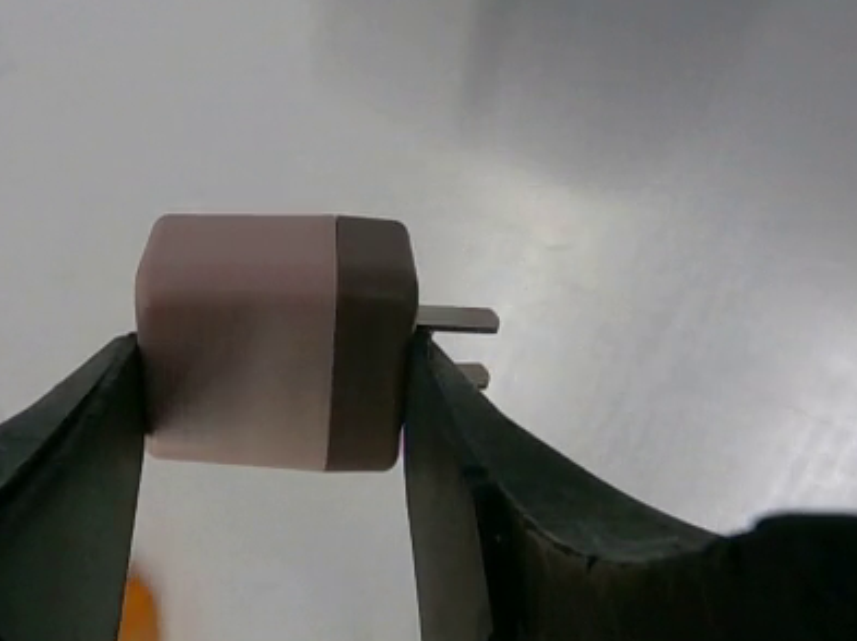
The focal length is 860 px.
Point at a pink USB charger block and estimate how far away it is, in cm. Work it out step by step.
Pixel: (275, 319)
Opposite edges: (316, 216), (316, 469)
Span in the image = 469 - 216 = 253 px
Physical span: about 4.2 cm
Distance = focal length * physical span / span in the image = 860 * 4.2 / 253 = 14.3 cm
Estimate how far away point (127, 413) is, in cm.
12.8
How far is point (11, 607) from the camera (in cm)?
8.0
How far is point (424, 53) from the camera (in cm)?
21.7
